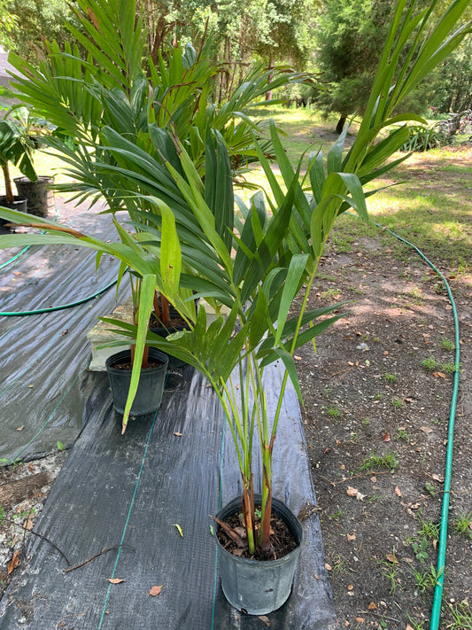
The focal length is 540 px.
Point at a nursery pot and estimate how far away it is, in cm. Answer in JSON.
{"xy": [259, 573], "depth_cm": 162.6}
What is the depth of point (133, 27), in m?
1.954
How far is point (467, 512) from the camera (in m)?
2.141
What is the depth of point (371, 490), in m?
2.240
